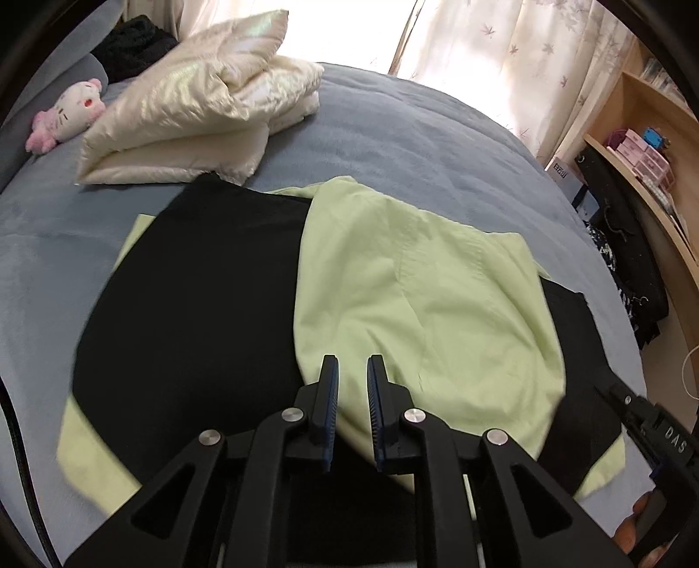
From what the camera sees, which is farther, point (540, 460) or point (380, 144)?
point (380, 144)

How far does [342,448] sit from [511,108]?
128.2cm

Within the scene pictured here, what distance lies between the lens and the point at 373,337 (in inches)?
6.58

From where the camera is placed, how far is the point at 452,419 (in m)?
0.148

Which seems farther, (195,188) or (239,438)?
(195,188)

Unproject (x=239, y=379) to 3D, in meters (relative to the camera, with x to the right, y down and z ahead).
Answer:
(-0.061, 0.048, 0.143)

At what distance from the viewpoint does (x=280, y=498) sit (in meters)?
0.047

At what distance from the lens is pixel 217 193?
0.705 feet

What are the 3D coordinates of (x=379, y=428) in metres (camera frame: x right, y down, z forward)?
(0.010, 0.039, 0.073)

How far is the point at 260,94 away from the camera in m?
0.200

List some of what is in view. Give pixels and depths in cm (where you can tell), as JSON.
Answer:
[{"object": "pink plush toy", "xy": [70, 114]}, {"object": "folded cream quilt", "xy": [205, 114], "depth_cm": 17.1}, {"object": "bed", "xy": [415, 144], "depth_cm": 39.0}]

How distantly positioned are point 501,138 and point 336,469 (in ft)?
3.098

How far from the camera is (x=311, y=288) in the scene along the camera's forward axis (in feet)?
0.553

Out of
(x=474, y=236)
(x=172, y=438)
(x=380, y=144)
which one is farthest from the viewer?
(x=380, y=144)

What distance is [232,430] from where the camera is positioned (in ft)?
0.413

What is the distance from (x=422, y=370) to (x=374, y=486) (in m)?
0.078

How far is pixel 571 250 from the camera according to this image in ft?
1.268

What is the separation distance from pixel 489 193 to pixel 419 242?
259 mm
